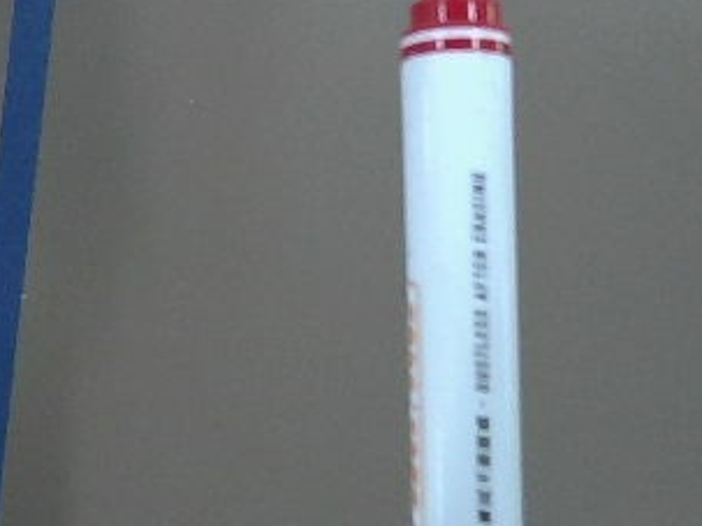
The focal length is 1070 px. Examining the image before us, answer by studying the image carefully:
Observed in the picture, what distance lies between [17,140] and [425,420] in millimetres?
183

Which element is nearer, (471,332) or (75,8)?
(471,332)

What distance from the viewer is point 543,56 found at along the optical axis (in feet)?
0.96

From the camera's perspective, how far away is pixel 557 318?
0.29 metres

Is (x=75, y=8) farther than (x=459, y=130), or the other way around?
(x=75, y=8)

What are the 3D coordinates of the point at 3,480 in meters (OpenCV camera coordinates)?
(-0.090, 0.057, 0.286)

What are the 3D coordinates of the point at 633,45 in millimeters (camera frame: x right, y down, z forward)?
(78, -60, 294)

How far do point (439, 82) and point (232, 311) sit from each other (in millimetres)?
164

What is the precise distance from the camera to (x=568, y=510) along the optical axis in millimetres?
297

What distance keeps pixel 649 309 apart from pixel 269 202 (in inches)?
4.29

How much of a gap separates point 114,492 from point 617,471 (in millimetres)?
136

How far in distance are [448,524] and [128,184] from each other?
0.575 ft

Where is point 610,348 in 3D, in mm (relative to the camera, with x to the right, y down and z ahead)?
(72, 24, 296)

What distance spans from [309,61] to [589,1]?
7.9 centimetres

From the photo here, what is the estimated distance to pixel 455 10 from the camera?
13.4cm

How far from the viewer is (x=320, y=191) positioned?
289mm

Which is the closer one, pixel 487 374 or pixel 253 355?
pixel 487 374

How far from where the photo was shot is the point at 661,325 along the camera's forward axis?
11.69 inches

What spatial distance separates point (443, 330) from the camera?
0.13 m

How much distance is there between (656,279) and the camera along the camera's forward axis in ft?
0.97

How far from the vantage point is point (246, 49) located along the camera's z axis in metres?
0.29
